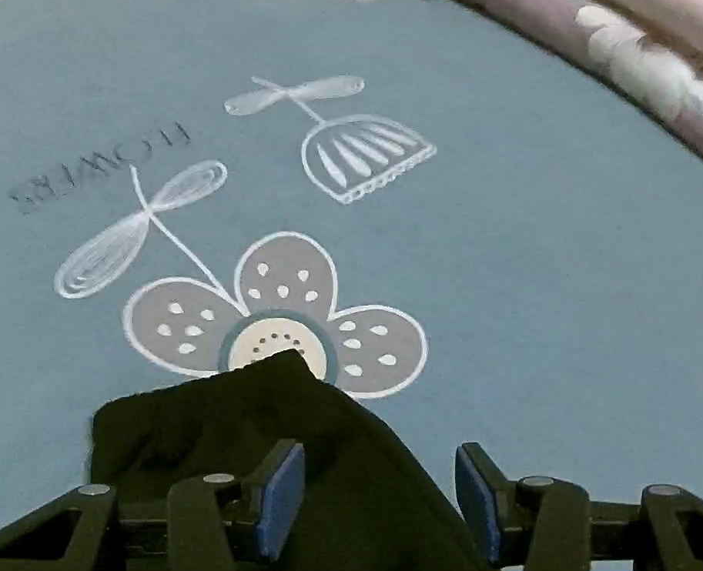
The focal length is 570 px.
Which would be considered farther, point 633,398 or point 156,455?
point 633,398

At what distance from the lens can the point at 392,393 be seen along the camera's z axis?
0.290m

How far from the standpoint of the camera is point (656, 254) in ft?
1.290

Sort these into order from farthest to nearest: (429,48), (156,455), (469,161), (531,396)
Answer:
(429,48) > (469,161) > (531,396) > (156,455)

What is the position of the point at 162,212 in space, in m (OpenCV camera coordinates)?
(-0.124, -0.049, 0.360)

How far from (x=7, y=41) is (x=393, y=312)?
1.796ft

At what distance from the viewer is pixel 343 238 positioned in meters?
0.361

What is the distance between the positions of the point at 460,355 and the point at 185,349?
15.0 centimetres

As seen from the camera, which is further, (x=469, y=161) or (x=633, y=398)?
(x=469, y=161)

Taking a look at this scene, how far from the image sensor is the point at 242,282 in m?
0.329

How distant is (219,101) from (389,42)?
0.685ft

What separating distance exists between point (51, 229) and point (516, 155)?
14.07 inches

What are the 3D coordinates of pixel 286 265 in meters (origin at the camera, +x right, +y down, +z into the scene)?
(-0.039, -0.012, 0.340)

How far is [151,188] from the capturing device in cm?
37.5

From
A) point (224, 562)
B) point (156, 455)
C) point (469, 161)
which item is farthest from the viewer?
point (469, 161)

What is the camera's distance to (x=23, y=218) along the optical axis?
0.345 m

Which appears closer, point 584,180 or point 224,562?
point 224,562

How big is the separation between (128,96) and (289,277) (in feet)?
0.828

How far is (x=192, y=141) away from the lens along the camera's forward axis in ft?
1.353

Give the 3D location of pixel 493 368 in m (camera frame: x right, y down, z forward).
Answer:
(0.078, 0.046, 0.307)

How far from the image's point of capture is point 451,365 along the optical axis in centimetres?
30.6

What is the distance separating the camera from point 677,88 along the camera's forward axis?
511 mm

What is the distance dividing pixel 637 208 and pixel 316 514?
0.372 metres
